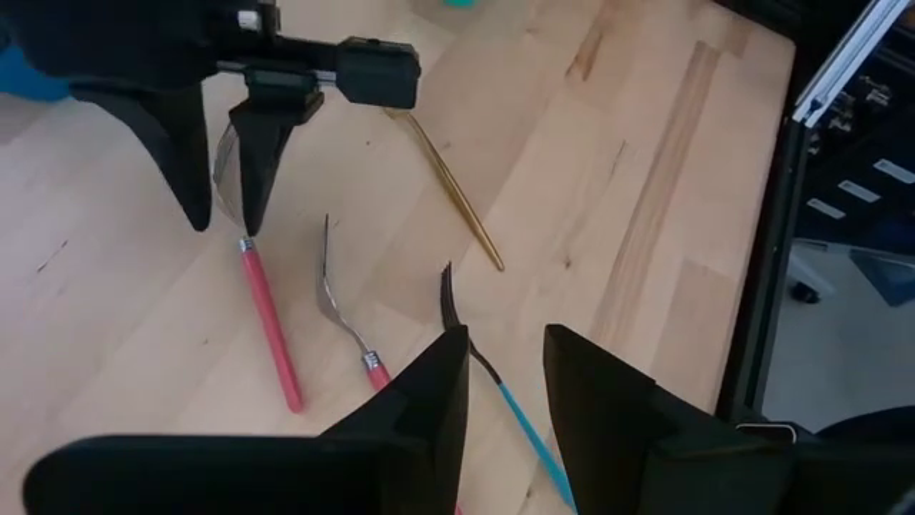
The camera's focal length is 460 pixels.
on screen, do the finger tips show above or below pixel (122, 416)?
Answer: above
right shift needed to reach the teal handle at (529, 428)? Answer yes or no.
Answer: yes
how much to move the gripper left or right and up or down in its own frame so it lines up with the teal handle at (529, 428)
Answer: right: 2.8 centimetres, down: 12.5 centimetres
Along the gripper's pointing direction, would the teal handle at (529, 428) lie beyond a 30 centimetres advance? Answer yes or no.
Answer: no
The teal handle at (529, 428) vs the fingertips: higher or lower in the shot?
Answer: lower
